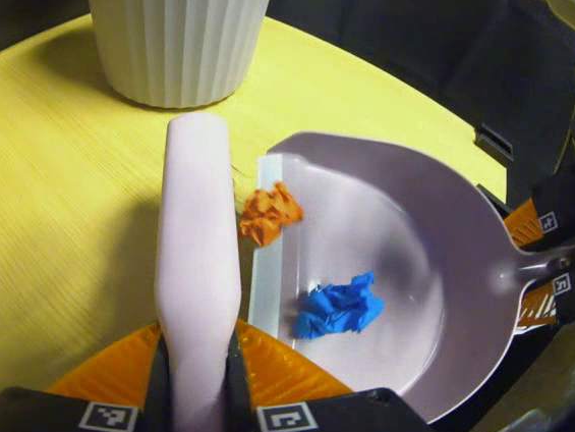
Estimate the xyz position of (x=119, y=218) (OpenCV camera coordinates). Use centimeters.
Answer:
(-13.8, 0.5, 24.4)

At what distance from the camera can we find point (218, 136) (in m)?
0.147

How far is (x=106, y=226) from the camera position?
0.236 metres

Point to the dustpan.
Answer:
(418, 262)

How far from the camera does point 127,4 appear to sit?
0.189 meters

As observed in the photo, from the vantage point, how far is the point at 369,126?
0.391 meters

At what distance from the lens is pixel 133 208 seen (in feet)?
0.826

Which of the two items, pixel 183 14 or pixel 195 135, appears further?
pixel 183 14

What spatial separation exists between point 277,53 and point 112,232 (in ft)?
1.240

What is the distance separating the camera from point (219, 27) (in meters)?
0.240

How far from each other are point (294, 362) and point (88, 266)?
192 mm

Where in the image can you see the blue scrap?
[339,307]

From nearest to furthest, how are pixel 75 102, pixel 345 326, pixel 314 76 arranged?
pixel 345 326 < pixel 75 102 < pixel 314 76

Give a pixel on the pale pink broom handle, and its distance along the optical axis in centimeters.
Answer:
(196,231), 12.0 centimeters

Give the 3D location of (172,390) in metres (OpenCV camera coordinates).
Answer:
(-0.034, 0.071, 0.094)

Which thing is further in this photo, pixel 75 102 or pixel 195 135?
pixel 75 102

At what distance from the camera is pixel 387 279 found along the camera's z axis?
251 millimetres

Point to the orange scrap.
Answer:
(269, 211)

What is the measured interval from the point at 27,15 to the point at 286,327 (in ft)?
1.813

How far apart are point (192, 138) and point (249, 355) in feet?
0.357

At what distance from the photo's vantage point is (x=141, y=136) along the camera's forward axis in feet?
0.951
